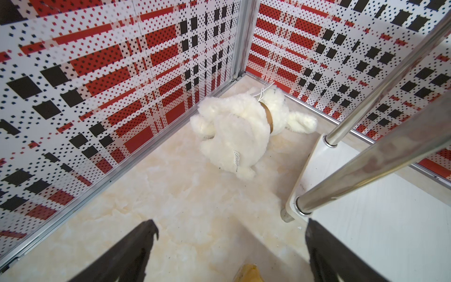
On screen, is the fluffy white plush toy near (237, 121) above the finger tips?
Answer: yes
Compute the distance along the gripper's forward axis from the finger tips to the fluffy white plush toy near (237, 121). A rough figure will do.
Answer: 0.19 m
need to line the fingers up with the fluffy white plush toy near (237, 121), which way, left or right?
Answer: right
